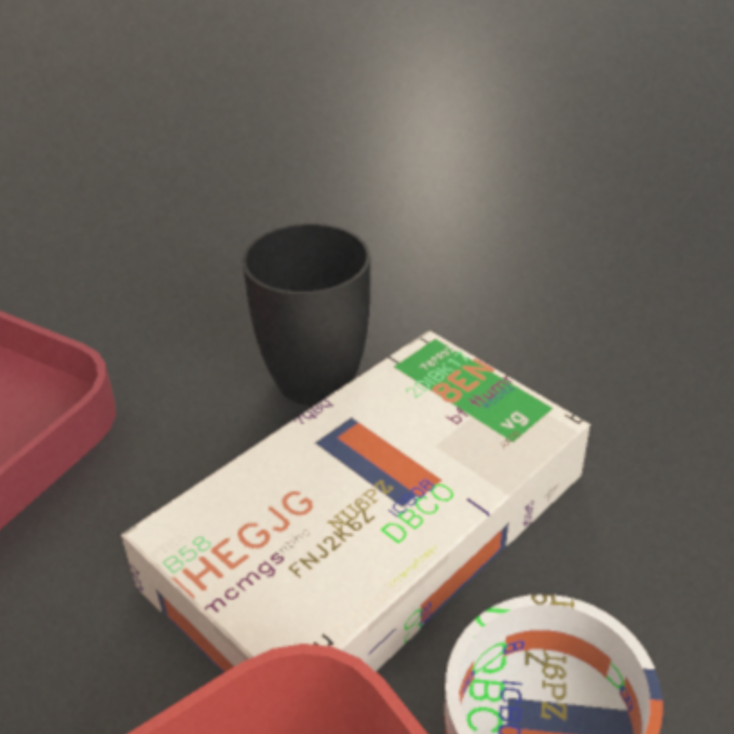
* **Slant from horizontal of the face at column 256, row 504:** 0°
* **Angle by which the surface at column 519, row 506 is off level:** 90°
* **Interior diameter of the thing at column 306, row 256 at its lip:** 44 mm
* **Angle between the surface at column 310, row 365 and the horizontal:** 82°
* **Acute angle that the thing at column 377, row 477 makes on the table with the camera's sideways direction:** 45°
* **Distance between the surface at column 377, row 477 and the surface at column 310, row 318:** 64 mm
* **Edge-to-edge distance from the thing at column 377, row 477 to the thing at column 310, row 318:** 12 mm
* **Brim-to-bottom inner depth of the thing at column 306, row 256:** 58 mm
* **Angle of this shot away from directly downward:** 49°
